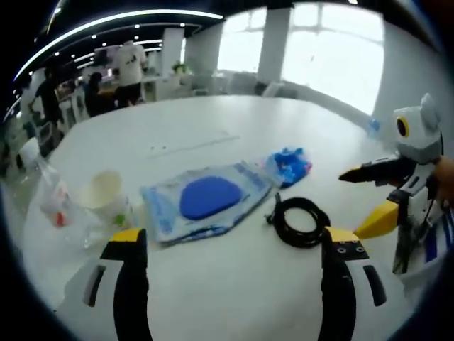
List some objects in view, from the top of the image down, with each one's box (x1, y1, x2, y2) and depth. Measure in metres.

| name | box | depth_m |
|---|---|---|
| blue crumpled wrapper | [261, 147, 312, 188] | 0.333 |
| blue wet wipes pack | [140, 162, 272, 244] | 0.216 |
| coiled black cable | [266, 193, 331, 248] | 0.193 |

